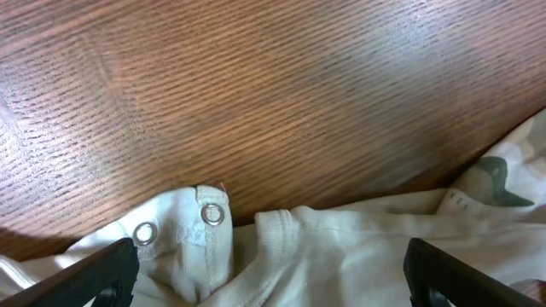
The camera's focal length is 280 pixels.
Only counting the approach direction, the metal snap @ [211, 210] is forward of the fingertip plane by 2.5 centimetres.
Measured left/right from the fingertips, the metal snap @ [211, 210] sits 2.6 centimetres to the left.
